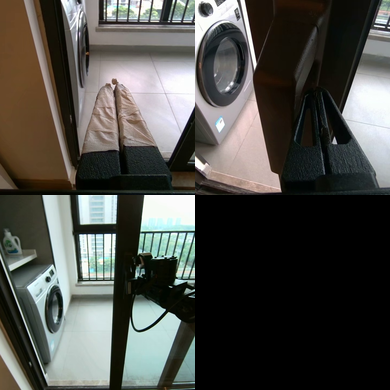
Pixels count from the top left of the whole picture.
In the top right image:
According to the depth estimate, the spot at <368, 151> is 1.14 m from the camera.
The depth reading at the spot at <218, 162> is 1.13 m.
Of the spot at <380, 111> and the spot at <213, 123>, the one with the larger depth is the spot at <380, 111>.
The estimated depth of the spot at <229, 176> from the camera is 1.06 m.
